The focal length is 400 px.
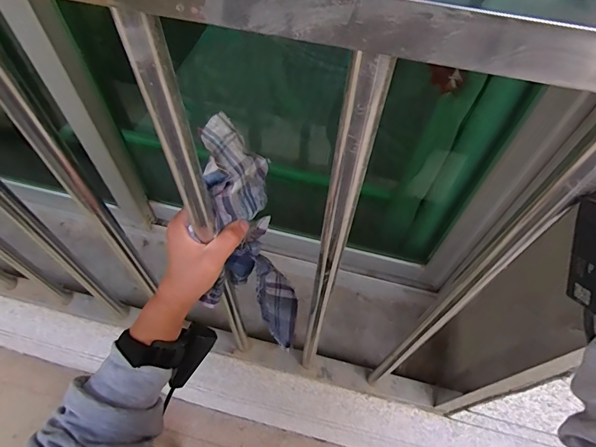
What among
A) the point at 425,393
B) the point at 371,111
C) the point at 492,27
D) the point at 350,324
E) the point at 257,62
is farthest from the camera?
the point at 257,62

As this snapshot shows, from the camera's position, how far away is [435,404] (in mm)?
690

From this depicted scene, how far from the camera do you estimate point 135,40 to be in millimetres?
207

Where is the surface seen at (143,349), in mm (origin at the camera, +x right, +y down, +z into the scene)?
(-150, 123, 392)

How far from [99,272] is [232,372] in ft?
1.173

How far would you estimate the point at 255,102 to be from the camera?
177.5cm

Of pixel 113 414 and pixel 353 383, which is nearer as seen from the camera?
pixel 113 414

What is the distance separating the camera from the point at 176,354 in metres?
0.428

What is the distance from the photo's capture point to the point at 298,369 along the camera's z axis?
0.729 meters

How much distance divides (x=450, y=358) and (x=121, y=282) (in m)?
0.702

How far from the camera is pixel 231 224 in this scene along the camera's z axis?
0.399 meters

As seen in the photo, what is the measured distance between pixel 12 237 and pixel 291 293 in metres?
0.666

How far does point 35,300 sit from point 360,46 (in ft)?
2.805

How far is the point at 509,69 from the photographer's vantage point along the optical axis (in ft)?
0.524

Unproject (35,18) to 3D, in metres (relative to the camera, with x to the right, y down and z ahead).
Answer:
(-0.319, -0.248, 0.488)

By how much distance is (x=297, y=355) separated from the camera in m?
0.716

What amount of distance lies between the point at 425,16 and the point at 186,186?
0.738 feet

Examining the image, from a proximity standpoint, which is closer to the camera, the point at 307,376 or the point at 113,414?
the point at 113,414

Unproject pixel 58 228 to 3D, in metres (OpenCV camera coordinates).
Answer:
(-0.530, 0.011, 0.891)

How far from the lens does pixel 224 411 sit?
156.5cm

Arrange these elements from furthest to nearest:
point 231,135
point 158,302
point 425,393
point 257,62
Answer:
point 257,62 > point 425,393 > point 158,302 > point 231,135

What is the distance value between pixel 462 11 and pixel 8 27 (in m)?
0.518

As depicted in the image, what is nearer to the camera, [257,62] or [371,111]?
[371,111]
